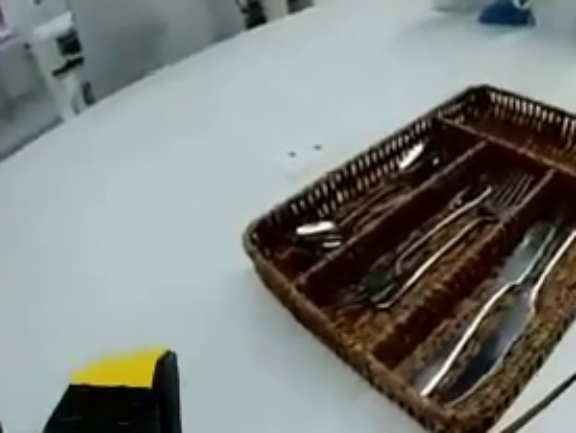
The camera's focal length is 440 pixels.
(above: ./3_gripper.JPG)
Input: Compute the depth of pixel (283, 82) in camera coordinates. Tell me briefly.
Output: 0.750 meters, roughly.
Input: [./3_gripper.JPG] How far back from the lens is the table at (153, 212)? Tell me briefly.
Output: 0.546 meters or so.
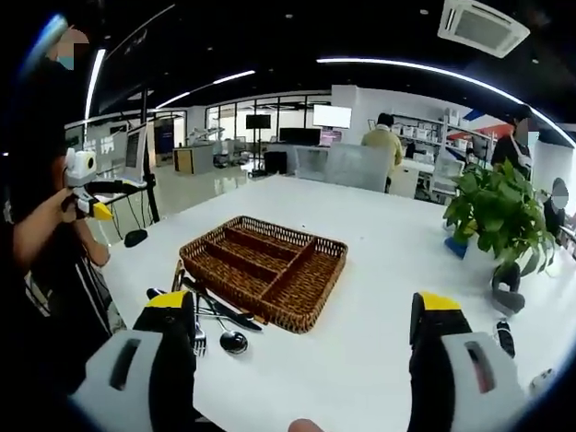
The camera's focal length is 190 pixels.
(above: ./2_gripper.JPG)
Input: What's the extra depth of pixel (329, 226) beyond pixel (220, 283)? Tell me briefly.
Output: Approximately 0.349 meters.
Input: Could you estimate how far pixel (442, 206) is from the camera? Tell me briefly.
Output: Looks like 0.908 meters.
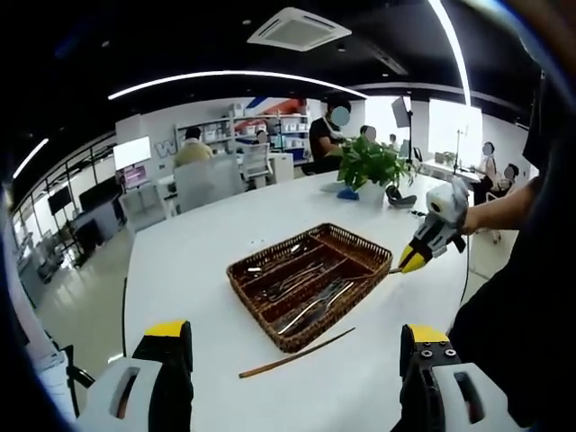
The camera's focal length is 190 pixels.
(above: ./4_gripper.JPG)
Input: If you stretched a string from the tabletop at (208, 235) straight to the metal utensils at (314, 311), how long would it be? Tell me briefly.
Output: Roughly 0.519 meters.
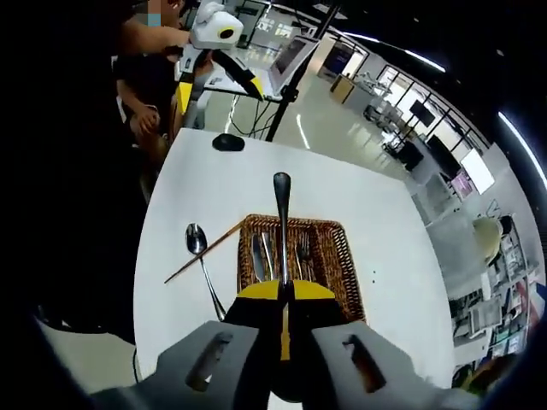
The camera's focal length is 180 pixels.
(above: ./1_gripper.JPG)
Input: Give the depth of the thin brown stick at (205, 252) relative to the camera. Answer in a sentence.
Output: I'd say 0.329 meters.
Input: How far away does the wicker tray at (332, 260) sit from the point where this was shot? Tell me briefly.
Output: Roughly 0.428 meters from the viewpoint.
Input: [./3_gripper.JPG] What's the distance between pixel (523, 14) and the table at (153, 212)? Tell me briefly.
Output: approx 0.786 meters
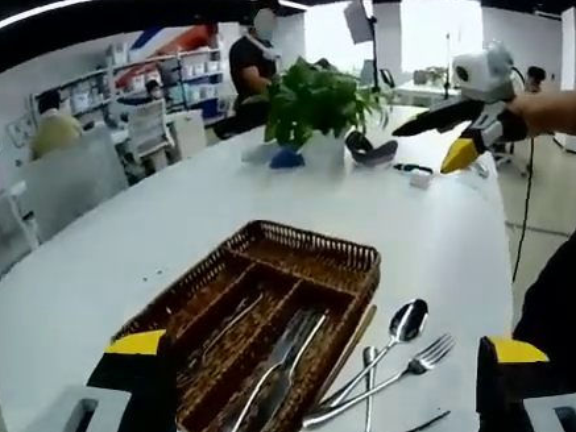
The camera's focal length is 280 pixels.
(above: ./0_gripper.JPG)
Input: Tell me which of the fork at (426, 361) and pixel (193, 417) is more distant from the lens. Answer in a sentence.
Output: The more distant is the fork at (426, 361).
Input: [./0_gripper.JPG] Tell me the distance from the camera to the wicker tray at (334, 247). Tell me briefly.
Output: Maybe 0.445 meters.
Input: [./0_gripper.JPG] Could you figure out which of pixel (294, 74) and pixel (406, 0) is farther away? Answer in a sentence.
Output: Pixel (406, 0) is farther.
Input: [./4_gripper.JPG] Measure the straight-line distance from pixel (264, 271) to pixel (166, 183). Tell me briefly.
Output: Roughly 2.799 meters.
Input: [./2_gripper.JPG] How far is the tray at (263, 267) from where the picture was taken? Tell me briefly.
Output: Roughly 0.402 meters.
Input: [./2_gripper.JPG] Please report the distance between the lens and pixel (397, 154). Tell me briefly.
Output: Maybe 2.067 meters.
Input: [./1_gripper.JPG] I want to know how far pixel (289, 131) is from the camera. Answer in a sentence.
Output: It's roughly 2.467 meters from the lens.
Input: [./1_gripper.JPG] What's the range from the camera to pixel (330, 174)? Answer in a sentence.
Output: I'd estimate 0.649 meters.
